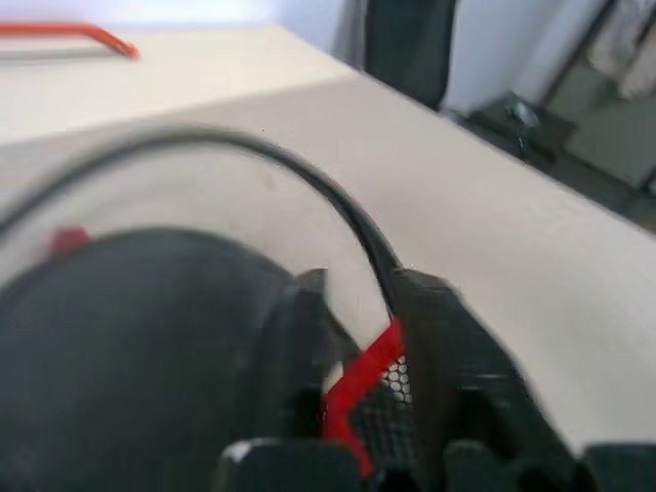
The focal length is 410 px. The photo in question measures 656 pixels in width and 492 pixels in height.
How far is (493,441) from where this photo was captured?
0.06 meters

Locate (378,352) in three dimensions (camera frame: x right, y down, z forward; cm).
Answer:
(1.3, 2.6, 10.3)

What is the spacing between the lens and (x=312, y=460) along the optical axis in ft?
0.16

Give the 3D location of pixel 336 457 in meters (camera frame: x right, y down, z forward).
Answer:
(0.001, 0.026, 0.051)

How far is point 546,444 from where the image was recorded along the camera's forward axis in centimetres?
5.6

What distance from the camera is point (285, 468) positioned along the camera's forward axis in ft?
0.16

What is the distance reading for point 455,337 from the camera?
0.07 metres

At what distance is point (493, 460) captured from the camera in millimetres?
53

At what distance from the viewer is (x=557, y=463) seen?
0.174ft

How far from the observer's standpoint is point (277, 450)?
0.05m

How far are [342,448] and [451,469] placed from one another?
14 mm

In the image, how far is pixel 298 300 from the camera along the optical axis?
8.3cm

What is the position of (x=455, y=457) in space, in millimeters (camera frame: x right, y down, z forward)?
(17, 27, 52)
